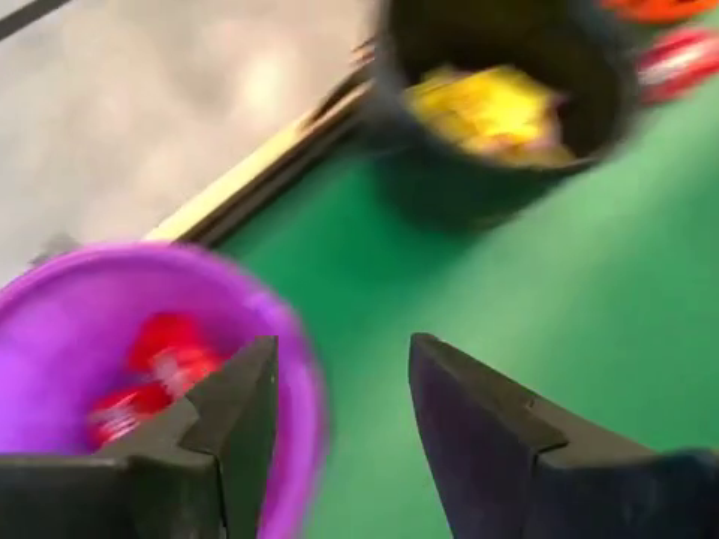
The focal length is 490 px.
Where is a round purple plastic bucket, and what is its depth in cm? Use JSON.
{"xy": [35, 358], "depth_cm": 24.7}
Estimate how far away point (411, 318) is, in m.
0.369
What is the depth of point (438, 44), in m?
0.377
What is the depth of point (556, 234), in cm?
40.4
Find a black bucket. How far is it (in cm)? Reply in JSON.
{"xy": [560, 39], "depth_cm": 34.5}
